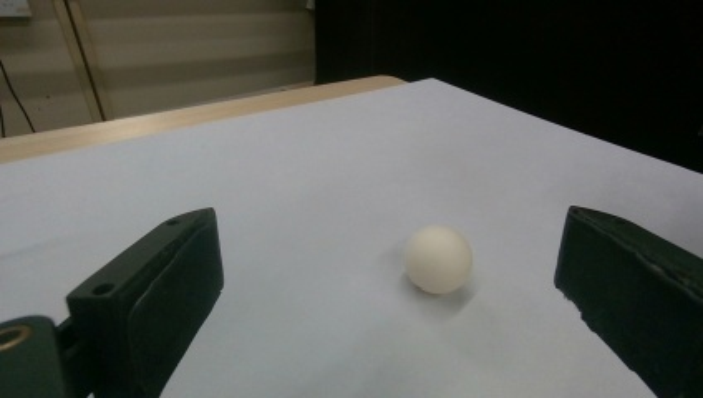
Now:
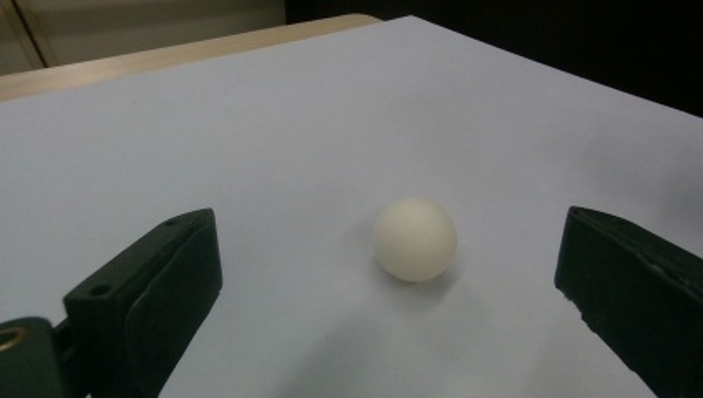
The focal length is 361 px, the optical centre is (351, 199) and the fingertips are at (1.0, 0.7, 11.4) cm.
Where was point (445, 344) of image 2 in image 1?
[464, 344]
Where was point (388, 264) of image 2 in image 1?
[417, 279]
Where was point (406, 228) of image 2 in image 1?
[432, 247]
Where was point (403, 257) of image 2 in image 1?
[430, 271]
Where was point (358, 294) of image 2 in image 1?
[391, 303]
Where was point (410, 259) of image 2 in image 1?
[435, 272]
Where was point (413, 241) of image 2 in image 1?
[438, 257]
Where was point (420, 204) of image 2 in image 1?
[442, 230]
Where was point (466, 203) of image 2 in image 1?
[482, 235]
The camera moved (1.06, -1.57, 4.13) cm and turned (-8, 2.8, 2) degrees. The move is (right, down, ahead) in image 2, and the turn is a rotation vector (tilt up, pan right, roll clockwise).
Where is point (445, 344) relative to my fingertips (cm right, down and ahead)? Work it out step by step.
In image 1: (464, 344)
Lens distortion: small
With the camera's turn undone = (464, 344) rotated by (8, -2.8, -2) degrees = (444, 283)
Parallax in y = 283 − 344 = -61 px
Pixels from centre = 283 − 199 = 84 px
Depth = (focal length × move down − pixels from centre × move ahead) ÷ parallax = (361 × (-1.57) − 84 × 4.13) ÷ (-61) = (-566.77 − 346.92) ÷ (-61) = -913.69 ÷ (-61) = 15.0 cm
Right of the camera = (x − centre x) × depth ÷ focal length = (445 − 351) × 15.0 ÷ 361 = 3.9 cm
Down from the camera = (y − centre y) × depth ÷ focal length = (344 − 199) × 15.0 ÷ 361 = 6.0 cm
Offset = (right, down, depth) − fingertips = (3.9, 6.0, 15.0) − (1.0, 0.7, 11.4) = (2.9, 5.3, 3.6) cm
Between the fingers? no
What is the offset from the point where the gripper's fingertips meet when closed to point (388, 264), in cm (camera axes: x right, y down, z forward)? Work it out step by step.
In image 1: (417, 279)
Lens distortion: small
With the camera's turn undone = (417, 279) rotated by (8, -2.8, -2) degrees = (400, 225)
Parallax in y = 225 − 264 = -39 px
Pixels from centre = 225 − 199 = 26 px
Depth = (focal length × move down − pixels from centre × move ahead) ÷ parallax = (361 × (-1.57) − 26 × 4.13) ÷ (-39) = (-566.77 − 107.38) ÷ (-39) = -674.15 ÷ (-39) = 17.3 cm
Right of the camera = (x − centre x) × depth ÷ focal length = (388 − 351) × 17.3 ÷ 361 = 1.8 cm
Down from the camera = (y − centre y) × depth ÷ focal length = (264 − 199) × 17.3 ÷ 361 = 3.1 cm
Offset = (right, down, depth) − fingertips = (1.8, 3.1, 17.3) − (1.0, 0.7, 11.4) = (0.8, 2.4, 5.9) cm
Between the fingers? no
